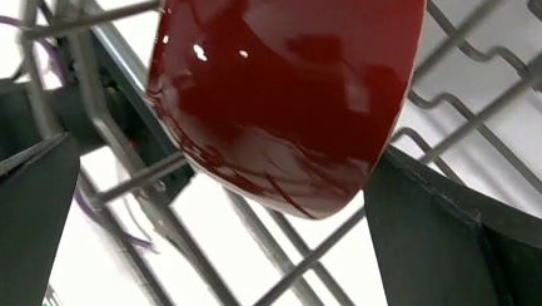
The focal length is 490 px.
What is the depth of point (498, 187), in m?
0.229
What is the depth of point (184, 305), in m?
0.479
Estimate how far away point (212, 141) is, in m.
0.116
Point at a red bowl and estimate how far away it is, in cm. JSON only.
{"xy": [291, 24], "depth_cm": 10.3}
